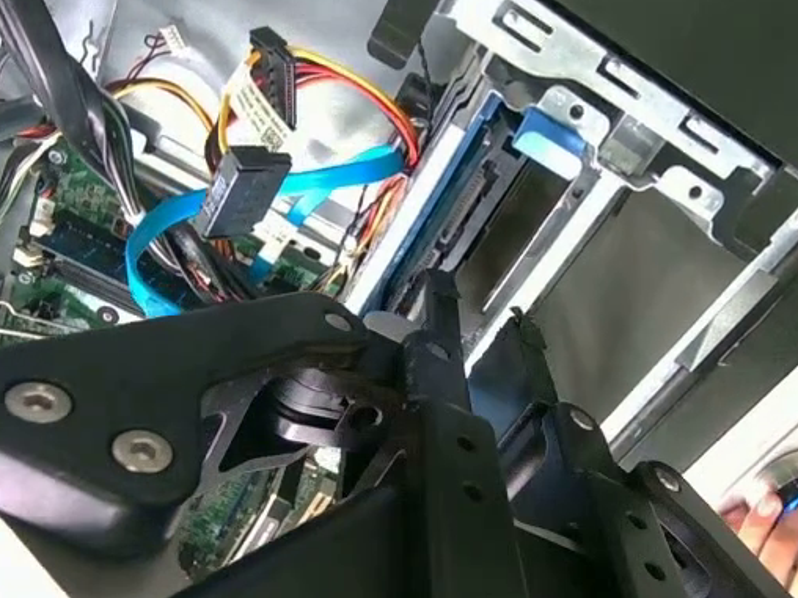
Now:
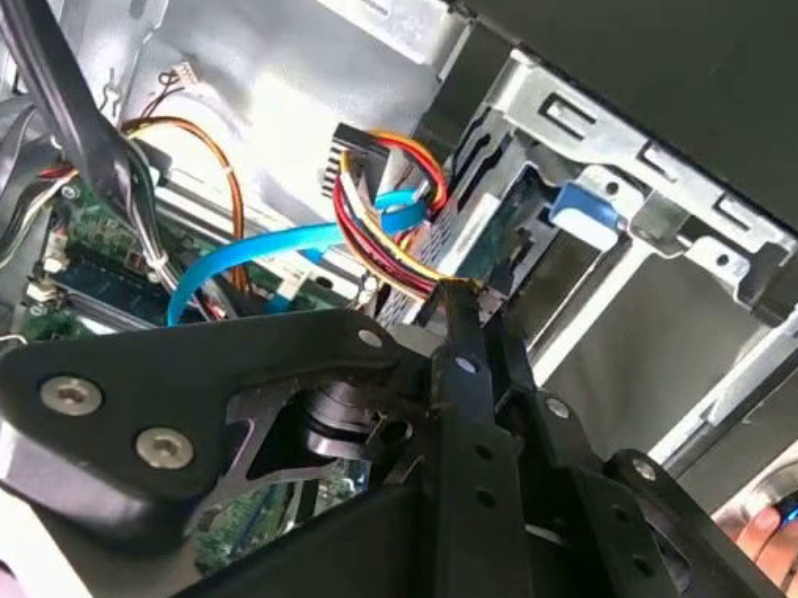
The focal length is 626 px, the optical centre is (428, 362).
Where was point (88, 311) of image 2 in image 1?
[75, 278]
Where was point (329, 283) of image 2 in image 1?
[315, 254]
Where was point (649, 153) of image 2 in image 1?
[610, 66]
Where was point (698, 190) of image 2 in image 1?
[663, 109]
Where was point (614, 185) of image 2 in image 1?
[579, 109]
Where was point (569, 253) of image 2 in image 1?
[537, 185]
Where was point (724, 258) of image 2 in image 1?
[697, 190]
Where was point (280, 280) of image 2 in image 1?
[262, 243]
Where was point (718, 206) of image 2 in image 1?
[685, 126]
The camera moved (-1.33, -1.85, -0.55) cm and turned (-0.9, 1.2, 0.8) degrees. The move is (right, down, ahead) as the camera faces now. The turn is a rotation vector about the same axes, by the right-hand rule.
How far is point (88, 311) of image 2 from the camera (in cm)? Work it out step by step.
Match in image 1: (75, 278)
Lens distortion: small
With the camera's turn undone = (75, 278) rotated by (0.9, -1.2, -0.8) degrees = (55, 272)
Shift in y = 272 − 311 = -39 px
Pixels from centre = 272 − 362 = -90 px
Depth = (focal length × move down − pixels from centre × move ahead) / shift = (626 × (-1.85) − (-90) × (-0.55)) / (-39) = (-1158.1 − 49.5) / (-39) = -1207.6 / (-39) = 31.0 cm
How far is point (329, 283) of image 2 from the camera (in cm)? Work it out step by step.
Match in image 1: (315, 254)
Lens distortion: small
With the camera's turn undone = (315, 254) rotated by (0.9, -1.2, -0.8) degrees = (299, 245)
Shift in y = 245 − 283 = -38 px
Pixels from centre = 245 − 362 = -117 px
Depth = (focal length × move down − pixels from centre × move ahead) / shift = (626 × (-1.85) − (-117) × (-0.55)) / (-38) = (-1158.1 − 64.35) / (-38) = -1222.45 / (-38) = 32.2 cm
